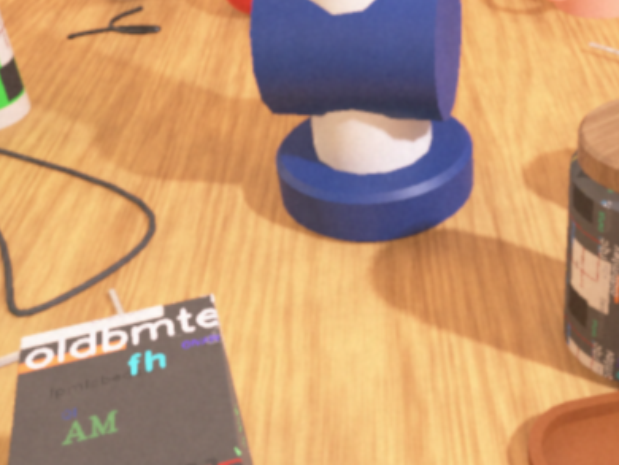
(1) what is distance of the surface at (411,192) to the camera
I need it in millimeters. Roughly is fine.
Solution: 513 mm
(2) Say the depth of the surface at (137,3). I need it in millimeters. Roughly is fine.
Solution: 908 mm
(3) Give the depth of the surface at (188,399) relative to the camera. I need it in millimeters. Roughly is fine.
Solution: 278 mm
